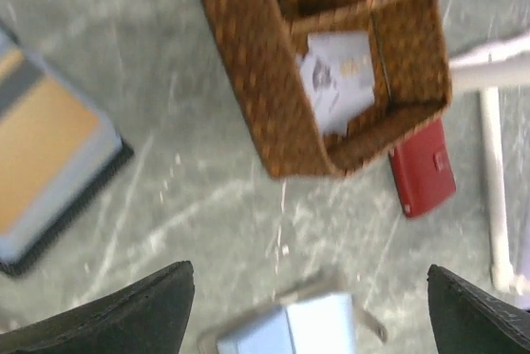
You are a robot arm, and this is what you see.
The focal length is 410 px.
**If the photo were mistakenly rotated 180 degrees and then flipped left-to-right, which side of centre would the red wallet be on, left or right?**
Right.

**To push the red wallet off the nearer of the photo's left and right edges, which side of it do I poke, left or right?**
Left.

